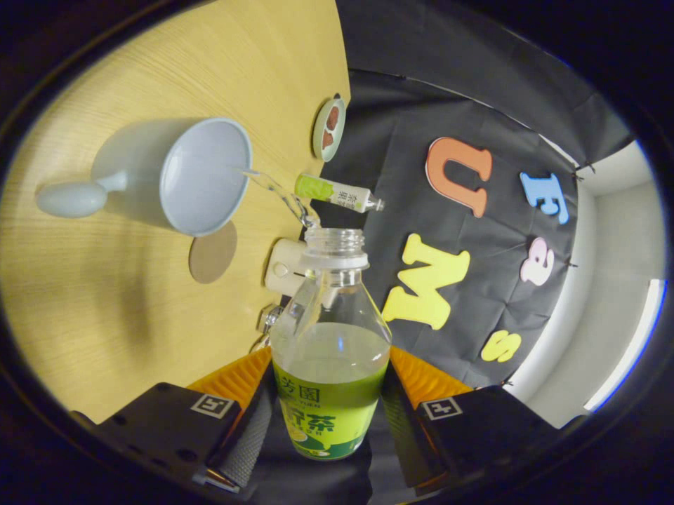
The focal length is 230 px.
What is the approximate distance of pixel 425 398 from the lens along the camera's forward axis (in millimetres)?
72

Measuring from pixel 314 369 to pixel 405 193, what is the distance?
0.751 m

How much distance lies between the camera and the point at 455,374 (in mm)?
845

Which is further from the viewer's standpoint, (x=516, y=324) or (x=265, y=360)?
(x=516, y=324)

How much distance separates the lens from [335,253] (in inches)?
4.11

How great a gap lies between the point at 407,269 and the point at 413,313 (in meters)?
0.200

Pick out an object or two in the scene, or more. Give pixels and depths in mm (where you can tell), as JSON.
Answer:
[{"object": "round brown coaster", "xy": [213, 252]}, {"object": "small tube", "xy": [338, 193], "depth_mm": 510}, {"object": "bottle", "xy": [329, 337], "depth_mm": 95}, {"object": "cup", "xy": [180, 175]}, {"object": "thin clear stream", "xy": [298, 209]}, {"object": "wooden table", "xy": [109, 308]}]

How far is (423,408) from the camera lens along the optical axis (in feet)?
0.202

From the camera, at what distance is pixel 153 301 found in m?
0.184

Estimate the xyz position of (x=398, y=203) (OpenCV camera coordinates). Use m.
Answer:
(0.210, -0.192, 0.740)

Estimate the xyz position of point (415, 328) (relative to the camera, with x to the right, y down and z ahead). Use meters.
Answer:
(0.310, 0.342, 0.808)

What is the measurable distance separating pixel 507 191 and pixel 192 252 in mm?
1079

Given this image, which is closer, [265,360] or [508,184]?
[265,360]

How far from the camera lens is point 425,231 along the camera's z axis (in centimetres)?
75.4

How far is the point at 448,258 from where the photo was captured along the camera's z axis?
0.769m

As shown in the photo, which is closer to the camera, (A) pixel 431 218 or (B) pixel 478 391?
(B) pixel 478 391

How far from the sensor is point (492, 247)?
2.502 ft

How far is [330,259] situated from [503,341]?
4.015 ft
